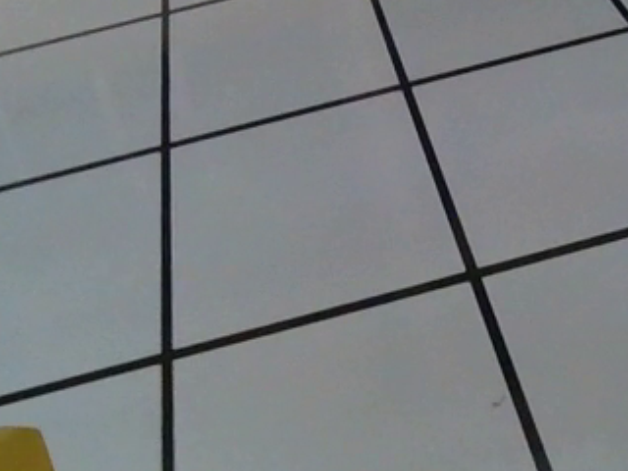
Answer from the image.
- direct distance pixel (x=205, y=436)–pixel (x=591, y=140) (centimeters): 17
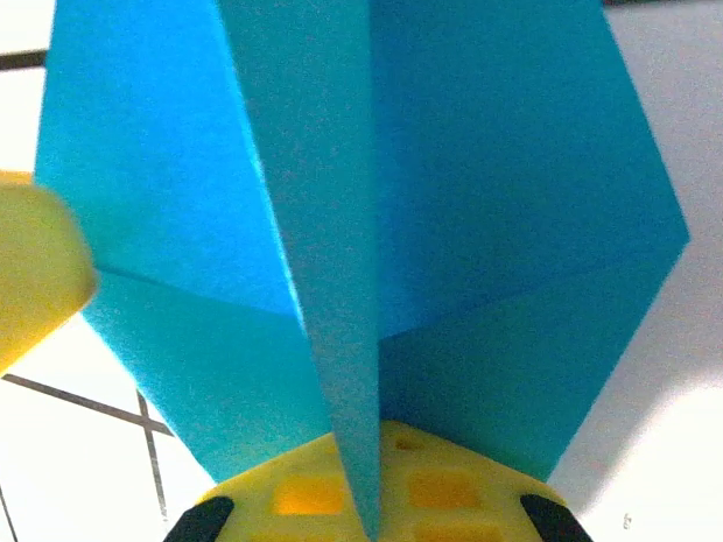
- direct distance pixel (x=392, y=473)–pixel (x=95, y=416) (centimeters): 12
